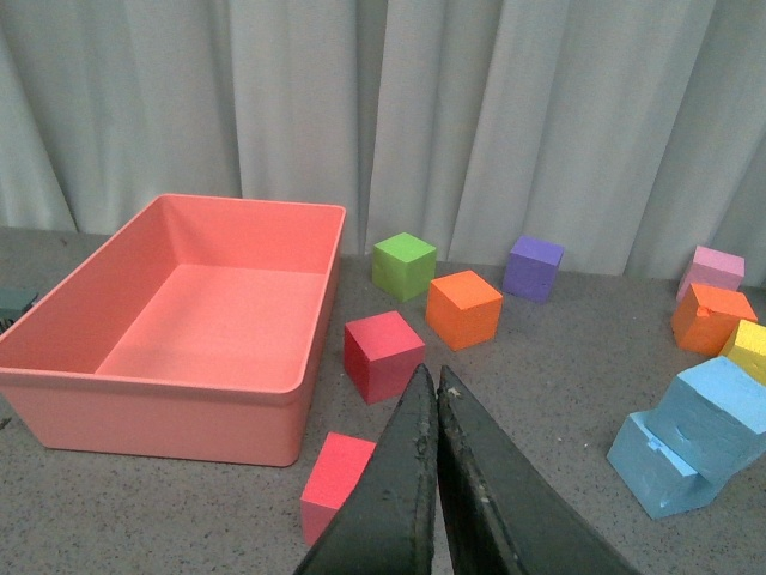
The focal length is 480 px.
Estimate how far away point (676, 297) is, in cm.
67.1
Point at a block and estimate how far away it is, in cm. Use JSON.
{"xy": [463, 306], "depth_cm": 52.4}
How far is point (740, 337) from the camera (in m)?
0.499
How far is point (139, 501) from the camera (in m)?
0.376
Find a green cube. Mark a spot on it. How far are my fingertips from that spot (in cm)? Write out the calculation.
Where the fingertips would meet: at (431, 381), depth ≈ 10.2 cm
Green cube: at (402, 258), depth ≈ 61.0 cm
Ahead = object depth - fingertip depth = 61.0 - 10.2 = 50.8 cm
Right of the fingertips ≈ 1.5 cm
Down from the fingertips ≈ -6.5 cm
Distance = √(ahead² + right² + down²) = √(50.8² + 1.5² + (-6.5)²) = 51.2 cm
